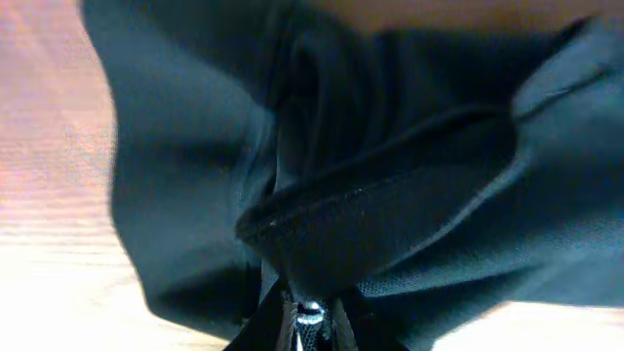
Prompt: i need the depth for point column 444, row 260
Measure in centimeters. Answer in JSON.
Response: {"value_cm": 16.9}

Prompt: Give me the depth of point column 364, row 43. Measure in centimeters. Answer in JSON.
Response: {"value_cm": 12.6}

Prompt: how far is it point column 332, row 148 to point column 125, row 284
Measure in centimeters. Answer in JSON.
Response: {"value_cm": 16.0}

Prompt: If I'm looking through this camera, how far away is point column 124, row 336, in centimeters? Answer in JSON.
Response: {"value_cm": 22.7}

Prompt: Straight-line distance, point column 324, row 80 to point column 19, row 295, in centimeters? Answer in JSON.
Response: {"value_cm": 23.8}

Prompt: Report the point-to-point distance between point column 364, row 43 and point column 444, row 260. Measure in centimeters. Answer in JSON.
Response: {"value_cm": 11.9}

Prompt: Point column 324, row 80 is how far from the camera, in centimeters? Answer in JSON.
Response: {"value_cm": 13.1}

Prompt: So is point column 332, row 148 further from the camera than 33 cm, would you say? Answer in JSON.
Response: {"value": false}

